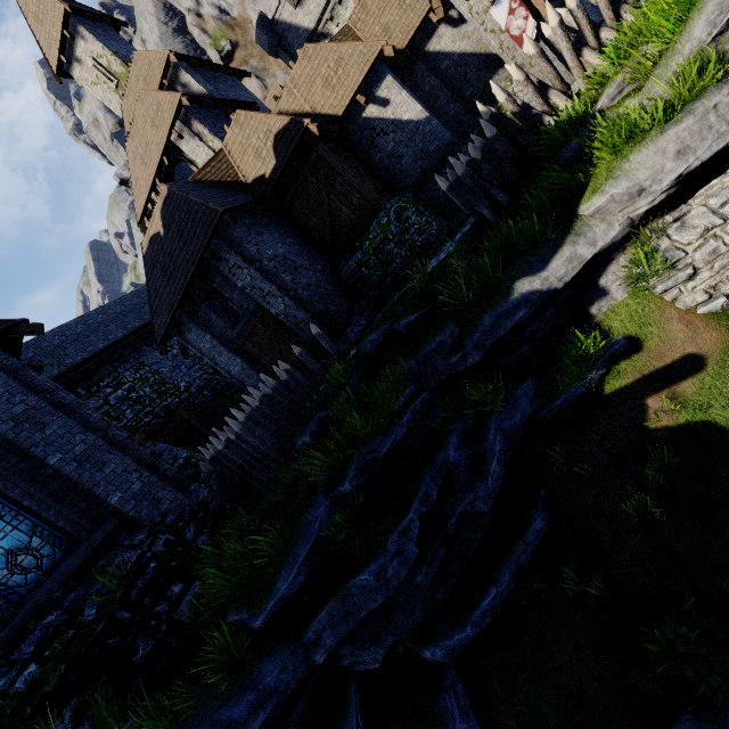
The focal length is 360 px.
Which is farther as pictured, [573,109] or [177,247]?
[177,247]

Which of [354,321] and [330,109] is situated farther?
[330,109]

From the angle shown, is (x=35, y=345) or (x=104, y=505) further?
(x=35, y=345)

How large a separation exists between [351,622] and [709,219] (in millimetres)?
9595

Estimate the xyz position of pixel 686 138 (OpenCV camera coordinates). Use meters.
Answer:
(5.63, -3.95, 6.38)

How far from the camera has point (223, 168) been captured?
1488cm

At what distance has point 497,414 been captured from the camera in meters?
7.57

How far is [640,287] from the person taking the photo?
7262mm

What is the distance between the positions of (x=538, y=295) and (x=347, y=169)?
900 centimetres

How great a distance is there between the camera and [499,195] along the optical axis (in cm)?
933

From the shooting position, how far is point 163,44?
68438 mm

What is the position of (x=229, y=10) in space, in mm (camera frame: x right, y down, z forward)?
(-24579, -64404, 66375)

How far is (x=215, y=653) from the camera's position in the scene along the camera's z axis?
6348 mm

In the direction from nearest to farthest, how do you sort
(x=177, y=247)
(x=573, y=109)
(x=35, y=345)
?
1. (x=573, y=109)
2. (x=177, y=247)
3. (x=35, y=345)

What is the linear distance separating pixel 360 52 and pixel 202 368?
841 inches

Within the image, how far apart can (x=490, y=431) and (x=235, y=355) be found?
10960 mm

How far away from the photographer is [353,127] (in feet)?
49.0

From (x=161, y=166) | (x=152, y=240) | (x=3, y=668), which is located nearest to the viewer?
(x=3, y=668)

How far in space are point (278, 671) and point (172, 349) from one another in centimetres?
2449

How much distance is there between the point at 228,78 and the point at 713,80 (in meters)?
24.5

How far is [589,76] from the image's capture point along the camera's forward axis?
8898 millimetres

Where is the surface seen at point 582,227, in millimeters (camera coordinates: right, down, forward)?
(4430, -2787, 7402)

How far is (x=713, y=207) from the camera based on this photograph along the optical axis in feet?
22.1
